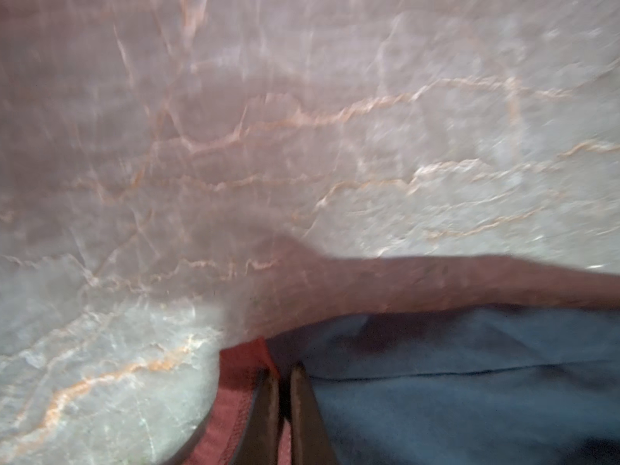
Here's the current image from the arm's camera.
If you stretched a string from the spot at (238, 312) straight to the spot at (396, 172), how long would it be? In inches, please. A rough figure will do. 4 inches
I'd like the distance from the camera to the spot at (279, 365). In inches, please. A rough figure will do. 5 inches
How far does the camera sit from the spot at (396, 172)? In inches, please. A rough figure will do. 5 inches
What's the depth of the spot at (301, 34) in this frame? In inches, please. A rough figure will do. 5 inches
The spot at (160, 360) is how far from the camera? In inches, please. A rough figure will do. 5 inches
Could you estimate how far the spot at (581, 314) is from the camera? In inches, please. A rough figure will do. 6 inches
